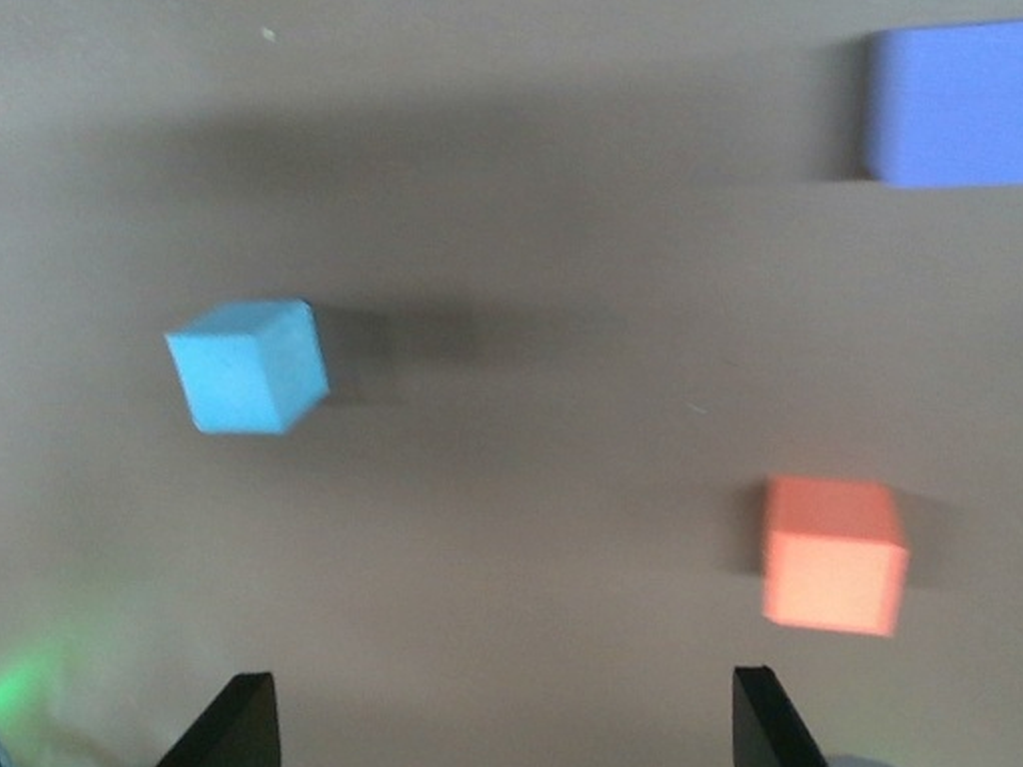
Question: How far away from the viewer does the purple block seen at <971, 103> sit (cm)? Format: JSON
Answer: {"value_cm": 29.6}

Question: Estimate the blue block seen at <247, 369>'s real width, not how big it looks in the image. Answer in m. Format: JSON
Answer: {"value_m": 0.082}

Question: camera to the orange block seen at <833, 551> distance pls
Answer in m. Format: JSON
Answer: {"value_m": 0.406}

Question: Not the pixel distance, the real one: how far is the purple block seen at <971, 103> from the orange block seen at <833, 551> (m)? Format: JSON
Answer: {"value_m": 0.224}

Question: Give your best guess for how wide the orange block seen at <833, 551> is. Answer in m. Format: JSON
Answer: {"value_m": 0.075}

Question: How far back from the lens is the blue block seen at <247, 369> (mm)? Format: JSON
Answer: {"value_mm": 434}

